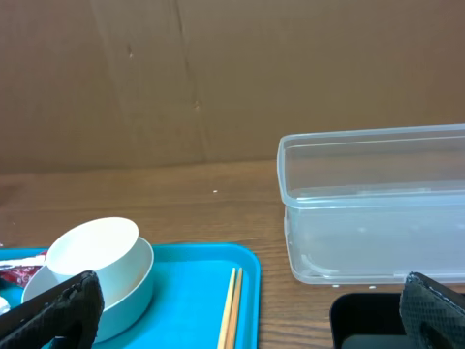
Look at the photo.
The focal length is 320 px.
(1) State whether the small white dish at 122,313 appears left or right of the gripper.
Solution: left
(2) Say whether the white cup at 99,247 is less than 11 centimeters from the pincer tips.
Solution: No
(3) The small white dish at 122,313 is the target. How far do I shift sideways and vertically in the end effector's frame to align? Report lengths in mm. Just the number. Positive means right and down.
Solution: [-116, 162]
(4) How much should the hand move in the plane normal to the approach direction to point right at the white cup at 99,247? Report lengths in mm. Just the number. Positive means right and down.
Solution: [-139, 110]
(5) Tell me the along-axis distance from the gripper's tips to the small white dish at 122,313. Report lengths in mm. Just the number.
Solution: 132
